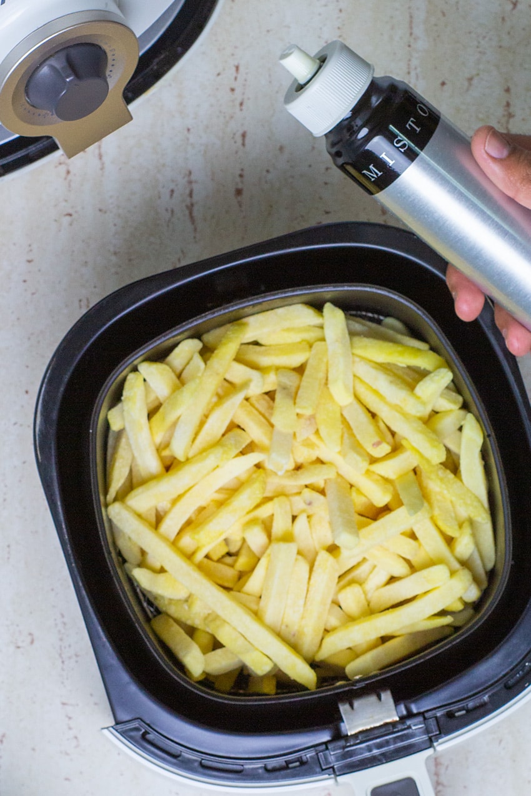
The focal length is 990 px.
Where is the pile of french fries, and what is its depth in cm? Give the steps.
Pixel: (300, 500)
Opposite edges: (128, 376), (466, 621)
Size in the image = √((466 - 128)² + (621 - 376)²) = 417 px
Actual size ≈ 22.4 cm
Distance = focal length · actual size / size in the image = 990 · 22.4 / 417 = 53.2 cm
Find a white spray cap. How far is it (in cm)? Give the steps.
Pixel: (325, 84)
Opposite edges: (297, 118), (352, 50)
Size in the image = √((352 - 297)² + (118 - 50)²) = 87 px
Actual size ≈ 3.7 cm
Distance = focal length · actual size / size in the image = 990 · 3.7 / 87 = 42.1 cm
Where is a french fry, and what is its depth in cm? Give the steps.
Pixel: (212, 595)
Opposite edges: (110, 506), (315, 682)
Size in the image = √((315 - 110)² + (682 - 506)²) = 270 px
Actual size ≈ 14.0 cm
Distance = focal length · actual size / size in the image = 990 · 14.0 / 270 = 51.3 cm
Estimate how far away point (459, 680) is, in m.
0.497
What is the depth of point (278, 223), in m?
0.632
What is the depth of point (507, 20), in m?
0.648
